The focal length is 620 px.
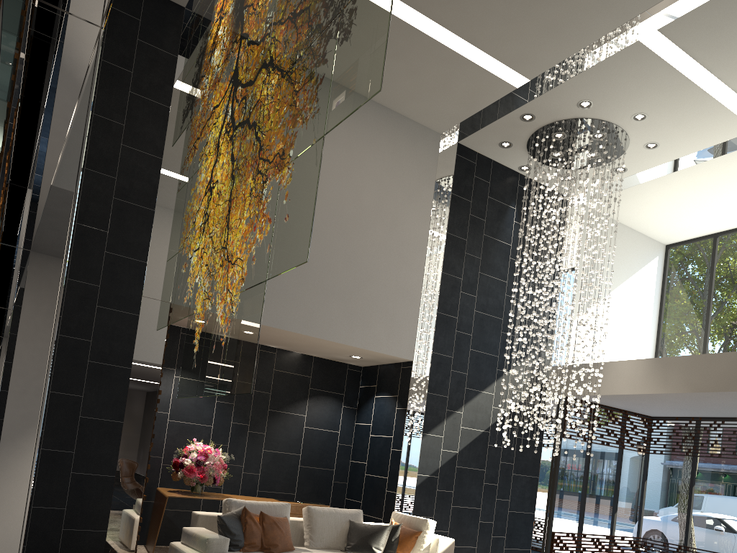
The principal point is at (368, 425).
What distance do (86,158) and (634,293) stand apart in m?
8.73

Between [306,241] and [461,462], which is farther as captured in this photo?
[461,462]

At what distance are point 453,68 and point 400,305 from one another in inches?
109

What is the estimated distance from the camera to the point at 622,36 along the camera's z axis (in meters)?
6.22

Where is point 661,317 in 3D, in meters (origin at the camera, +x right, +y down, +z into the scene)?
(5.24, -1.94, 11.11)

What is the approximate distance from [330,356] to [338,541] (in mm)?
3150

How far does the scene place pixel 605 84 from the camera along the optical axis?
6.99 m

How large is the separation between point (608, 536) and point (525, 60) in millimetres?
7208

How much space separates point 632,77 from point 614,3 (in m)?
1.17

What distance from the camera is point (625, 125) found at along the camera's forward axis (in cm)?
773

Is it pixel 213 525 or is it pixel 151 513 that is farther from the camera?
pixel 151 513

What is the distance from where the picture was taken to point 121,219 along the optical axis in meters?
6.31

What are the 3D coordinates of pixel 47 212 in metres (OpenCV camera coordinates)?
(-1.09, -0.72, 2.11)

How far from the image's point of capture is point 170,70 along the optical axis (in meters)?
6.54

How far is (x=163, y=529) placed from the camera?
786cm

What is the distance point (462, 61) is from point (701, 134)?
10.6ft

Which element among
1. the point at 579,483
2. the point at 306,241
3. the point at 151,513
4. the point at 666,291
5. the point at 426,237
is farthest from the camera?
the point at 666,291

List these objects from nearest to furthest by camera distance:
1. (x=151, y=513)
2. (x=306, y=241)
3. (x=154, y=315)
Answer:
1. (x=306, y=241)
2. (x=154, y=315)
3. (x=151, y=513)

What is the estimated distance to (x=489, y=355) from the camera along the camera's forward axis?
9.00m

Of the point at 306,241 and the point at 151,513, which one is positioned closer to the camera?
the point at 306,241

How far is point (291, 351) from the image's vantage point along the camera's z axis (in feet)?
28.7

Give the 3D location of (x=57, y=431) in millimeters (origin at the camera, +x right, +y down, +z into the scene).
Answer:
(-3028, 58, 6037)

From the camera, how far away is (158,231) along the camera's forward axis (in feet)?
21.3
